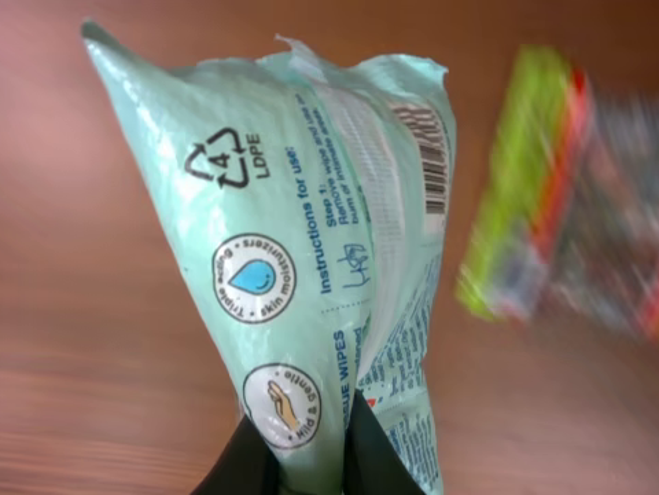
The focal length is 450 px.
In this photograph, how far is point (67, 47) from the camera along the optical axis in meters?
0.25

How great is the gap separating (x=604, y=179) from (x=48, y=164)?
0.31m

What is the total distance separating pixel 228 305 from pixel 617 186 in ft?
0.79

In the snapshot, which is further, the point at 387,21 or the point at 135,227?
the point at 135,227

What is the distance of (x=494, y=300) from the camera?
0.26 metres

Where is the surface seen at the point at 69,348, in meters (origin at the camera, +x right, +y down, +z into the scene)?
(-0.170, 0.066, 0.284)

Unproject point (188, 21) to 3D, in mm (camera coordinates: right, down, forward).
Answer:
(-79, -126, 245)

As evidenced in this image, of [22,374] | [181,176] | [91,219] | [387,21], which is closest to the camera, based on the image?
[181,176]

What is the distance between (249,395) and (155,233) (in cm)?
22.1

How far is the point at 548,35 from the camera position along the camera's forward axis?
246mm

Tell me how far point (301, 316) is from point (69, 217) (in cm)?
25.1

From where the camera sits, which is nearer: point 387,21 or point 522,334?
point 387,21

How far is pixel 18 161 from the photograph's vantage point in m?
0.26

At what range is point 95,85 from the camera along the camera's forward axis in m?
0.25

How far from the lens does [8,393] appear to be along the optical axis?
0.954 ft

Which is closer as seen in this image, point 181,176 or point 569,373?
point 181,176

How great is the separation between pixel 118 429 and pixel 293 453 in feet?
0.92

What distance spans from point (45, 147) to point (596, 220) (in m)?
0.32

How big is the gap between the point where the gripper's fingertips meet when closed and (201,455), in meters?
0.24

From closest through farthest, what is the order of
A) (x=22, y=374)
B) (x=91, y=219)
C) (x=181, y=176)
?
(x=181, y=176) → (x=91, y=219) → (x=22, y=374)

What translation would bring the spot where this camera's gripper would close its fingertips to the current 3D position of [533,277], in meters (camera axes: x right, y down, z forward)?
(0.116, -0.018, 0.154)

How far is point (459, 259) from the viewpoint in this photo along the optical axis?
27.1 centimetres

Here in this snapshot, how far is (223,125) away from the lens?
0.07m

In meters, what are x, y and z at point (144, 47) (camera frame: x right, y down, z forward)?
(-0.105, -0.113, 0.247)

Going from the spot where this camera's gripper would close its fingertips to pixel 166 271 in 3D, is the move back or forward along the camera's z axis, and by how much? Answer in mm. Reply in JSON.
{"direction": "forward", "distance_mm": 178}

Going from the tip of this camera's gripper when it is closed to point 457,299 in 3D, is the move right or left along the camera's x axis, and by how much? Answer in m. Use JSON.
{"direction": "right", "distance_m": 0.082}

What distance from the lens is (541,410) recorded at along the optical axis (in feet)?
0.95
